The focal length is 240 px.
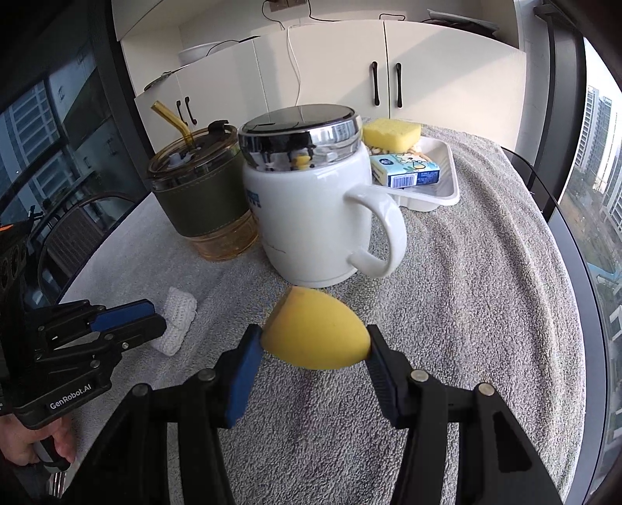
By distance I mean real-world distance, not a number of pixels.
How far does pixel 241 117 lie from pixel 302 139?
78.3 cm

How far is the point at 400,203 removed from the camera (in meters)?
0.230

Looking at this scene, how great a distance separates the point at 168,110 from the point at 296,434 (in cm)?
24.5

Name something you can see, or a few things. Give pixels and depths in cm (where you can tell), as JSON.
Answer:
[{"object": "amber tumbler", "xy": [202, 202], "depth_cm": 16.2}, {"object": "tissue pack", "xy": [404, 173], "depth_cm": 23.9}, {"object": "white mug", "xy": [311, 218], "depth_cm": 13.3}, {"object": "yellow egg-shaped makeup sponge", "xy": [315, 336], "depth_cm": 9.7}, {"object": "white tray", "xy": [439, 194]}, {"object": "yellow sponge block", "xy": [393, 134], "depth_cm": 25.3}]

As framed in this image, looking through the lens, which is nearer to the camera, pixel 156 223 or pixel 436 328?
pixel 436 328

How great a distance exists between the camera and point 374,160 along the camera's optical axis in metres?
0.260

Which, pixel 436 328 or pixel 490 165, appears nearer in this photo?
pixel 436 328

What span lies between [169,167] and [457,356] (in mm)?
248

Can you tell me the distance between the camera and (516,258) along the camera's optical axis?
16.6 centimetres

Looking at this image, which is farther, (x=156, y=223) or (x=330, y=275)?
(x=156, y=223)

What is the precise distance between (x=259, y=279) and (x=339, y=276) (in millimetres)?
69

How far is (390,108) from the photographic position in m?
0.511

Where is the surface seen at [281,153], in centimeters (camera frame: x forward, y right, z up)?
(11.1, -1.5, 5.9)

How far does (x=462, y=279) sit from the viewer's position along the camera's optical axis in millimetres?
168

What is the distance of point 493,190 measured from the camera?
0.228m

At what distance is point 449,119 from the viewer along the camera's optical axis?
1.504 feet

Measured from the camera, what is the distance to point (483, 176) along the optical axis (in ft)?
0.890

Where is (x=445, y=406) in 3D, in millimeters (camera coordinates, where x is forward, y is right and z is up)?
(58, 42, -43)
